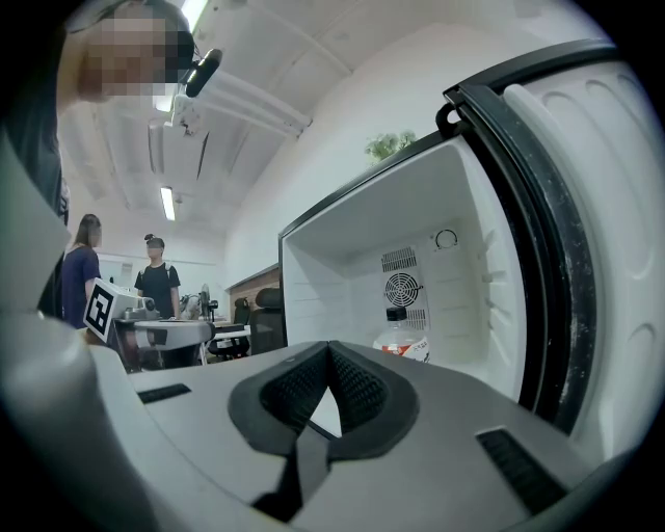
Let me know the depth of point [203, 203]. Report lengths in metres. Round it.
2.8 metres

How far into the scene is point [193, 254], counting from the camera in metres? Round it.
3.4 metres

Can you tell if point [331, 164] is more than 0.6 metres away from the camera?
Yep

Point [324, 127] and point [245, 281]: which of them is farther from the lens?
Point [245, 281]

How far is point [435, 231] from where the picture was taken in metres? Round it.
0.3 metres

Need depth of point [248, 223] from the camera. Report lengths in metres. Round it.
2.4 metres

